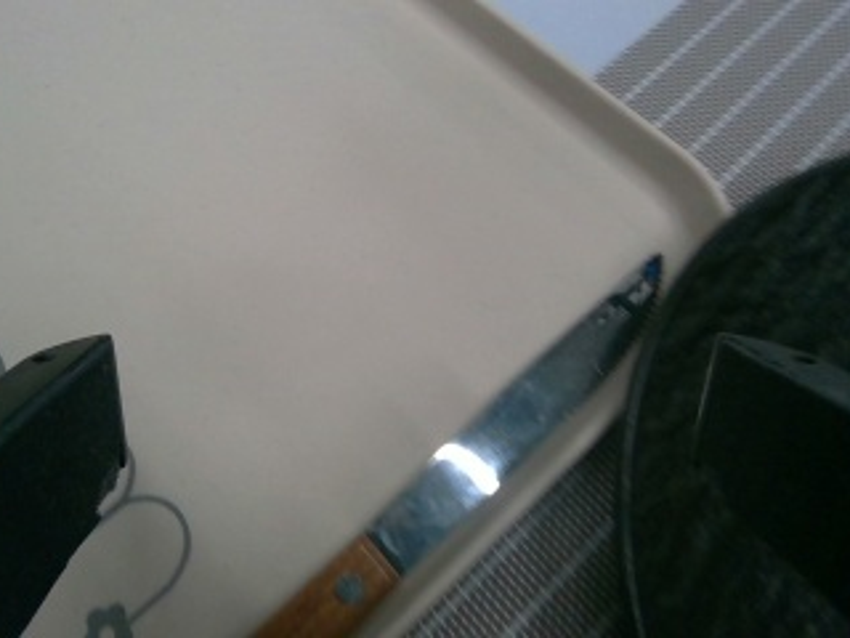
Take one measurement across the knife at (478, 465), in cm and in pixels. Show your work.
Real span ≈ 1.6 cm
Edge pixels: (452, 439), (499, 486)
Span in the image = √((499 − 452)² + (486 − 439)²) = 66 px
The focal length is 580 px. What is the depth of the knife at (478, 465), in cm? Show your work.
Distance from the camera = focal length × real span ÷ span in the image = 580 × 1.6 ÷ 66 = 14.1 cm
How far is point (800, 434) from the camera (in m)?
0.071
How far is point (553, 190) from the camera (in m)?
0.167
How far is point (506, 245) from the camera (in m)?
0.162
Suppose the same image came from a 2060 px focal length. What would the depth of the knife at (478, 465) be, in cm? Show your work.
Distance from the camera = focal length × real span ÷ span in the image = 2060 × 1.6 ÷ 66 = 49.9 cm
